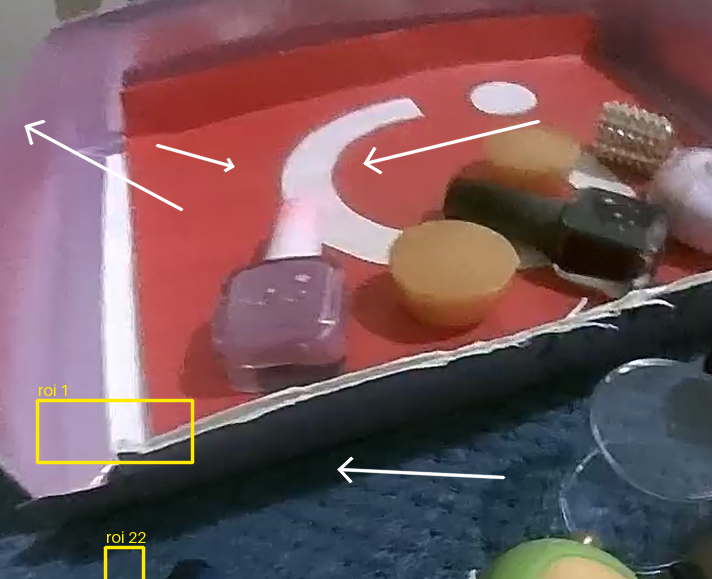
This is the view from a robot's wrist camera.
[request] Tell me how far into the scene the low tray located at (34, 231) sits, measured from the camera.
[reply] 21.4cm
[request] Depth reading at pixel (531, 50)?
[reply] 33.4cm
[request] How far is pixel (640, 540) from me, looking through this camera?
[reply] 13.5cm
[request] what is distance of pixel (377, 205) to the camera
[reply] 24.6cm
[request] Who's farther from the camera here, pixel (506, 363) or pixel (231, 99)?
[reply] Pixel (231, 99)
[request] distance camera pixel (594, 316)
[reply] 13.9cm
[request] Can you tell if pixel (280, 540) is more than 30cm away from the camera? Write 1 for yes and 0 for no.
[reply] 0
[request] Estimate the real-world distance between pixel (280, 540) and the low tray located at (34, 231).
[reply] 14.4cm
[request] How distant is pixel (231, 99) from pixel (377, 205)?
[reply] 10.8cm
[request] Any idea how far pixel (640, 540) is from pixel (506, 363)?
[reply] 5.3cm
